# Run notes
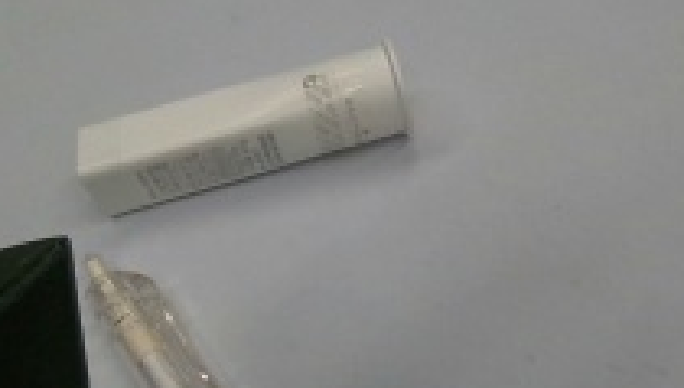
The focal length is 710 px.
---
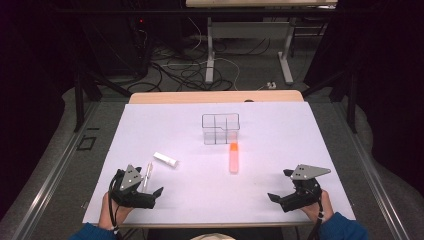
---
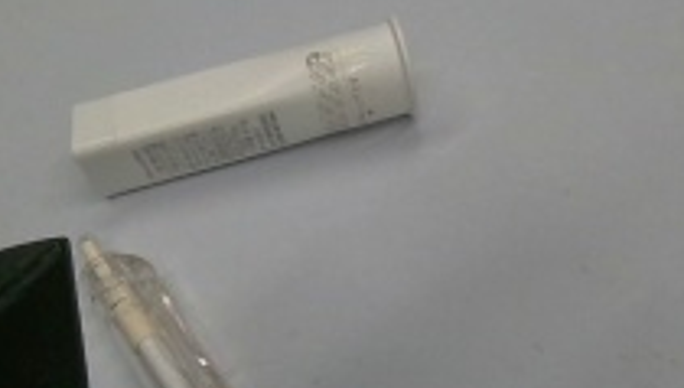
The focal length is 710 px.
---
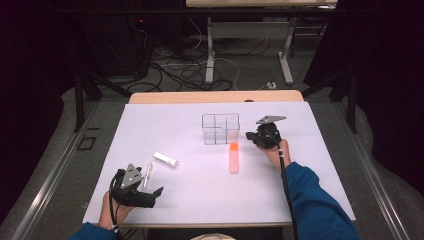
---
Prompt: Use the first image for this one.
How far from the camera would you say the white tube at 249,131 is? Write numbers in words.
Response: Nineteen centimetres.

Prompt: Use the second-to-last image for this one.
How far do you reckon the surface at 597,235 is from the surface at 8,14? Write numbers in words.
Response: Twenty-one centimetres.

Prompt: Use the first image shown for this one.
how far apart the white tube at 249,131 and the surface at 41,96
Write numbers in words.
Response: Ten centimetres.

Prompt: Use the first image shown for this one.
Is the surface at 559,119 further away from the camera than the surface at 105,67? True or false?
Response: False.

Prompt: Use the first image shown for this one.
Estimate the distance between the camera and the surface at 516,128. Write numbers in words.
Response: Twenty centimetres.

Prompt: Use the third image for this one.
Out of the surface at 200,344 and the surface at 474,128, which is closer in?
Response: The surface at 200,344.

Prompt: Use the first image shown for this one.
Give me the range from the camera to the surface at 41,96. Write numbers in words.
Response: Twenty-four centimetres.

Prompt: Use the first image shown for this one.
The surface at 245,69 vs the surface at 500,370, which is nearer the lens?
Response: The surface at 500,370.

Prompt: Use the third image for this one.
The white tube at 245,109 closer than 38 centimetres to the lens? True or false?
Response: True.

